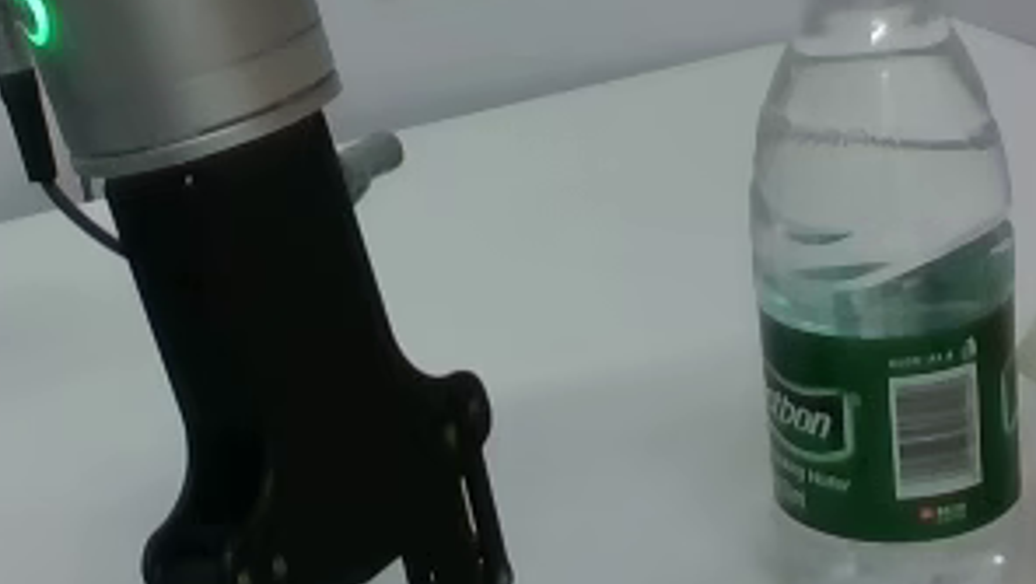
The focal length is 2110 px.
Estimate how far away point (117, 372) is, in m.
0.73
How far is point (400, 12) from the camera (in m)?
0.94
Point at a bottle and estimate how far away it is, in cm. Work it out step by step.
Location: (883, 194)
Edges: (757, 260), (1013, 254)
Size in the image = √((1013 − 757)² + (260 − 254)²) = 256 px
Physical size ≈ 5.7 cm
Distance from the camera = focal length × physical size / size in the image = 2110 × 5.7 / 256 = 47.0 cm
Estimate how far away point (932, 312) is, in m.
0.48
